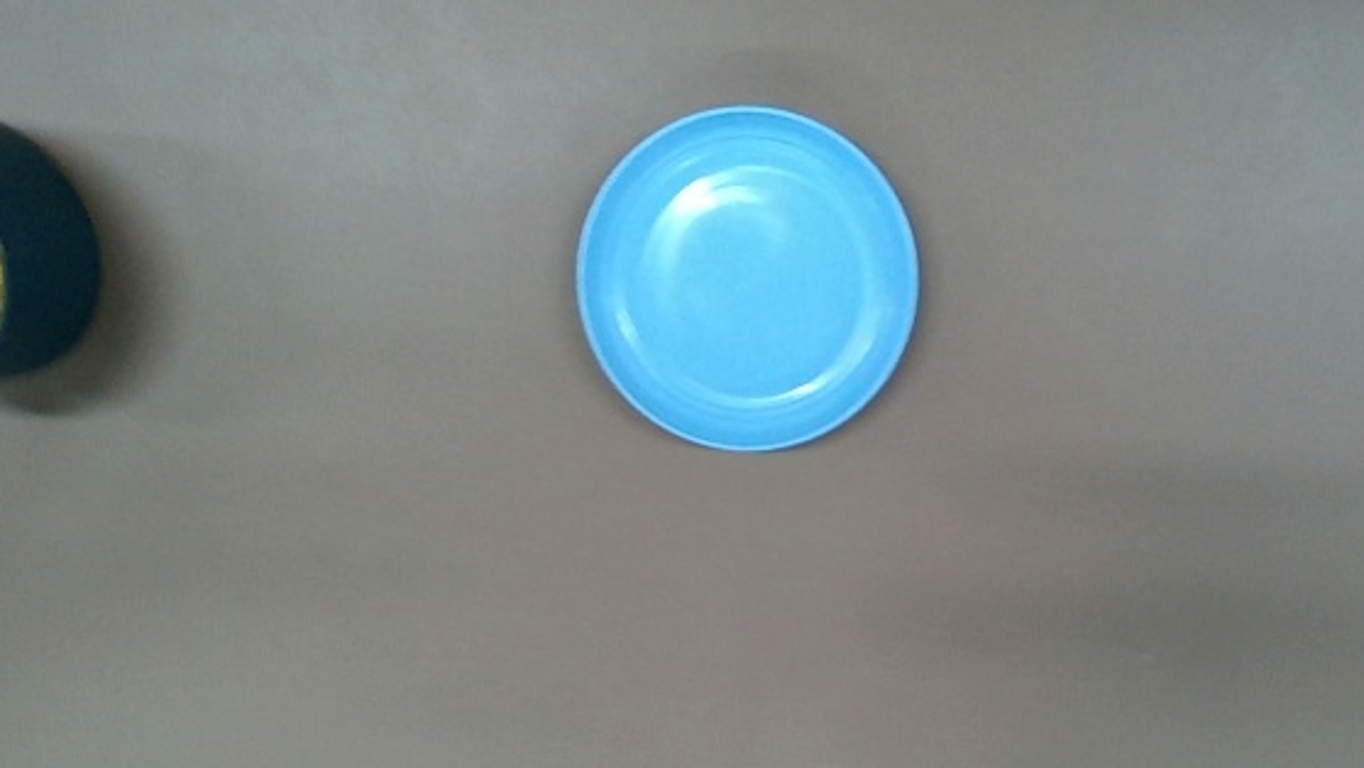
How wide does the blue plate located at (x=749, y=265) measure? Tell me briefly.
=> 20.0 centimetres, roughly.
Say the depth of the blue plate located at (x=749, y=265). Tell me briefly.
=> That's 57.0 centimetres.
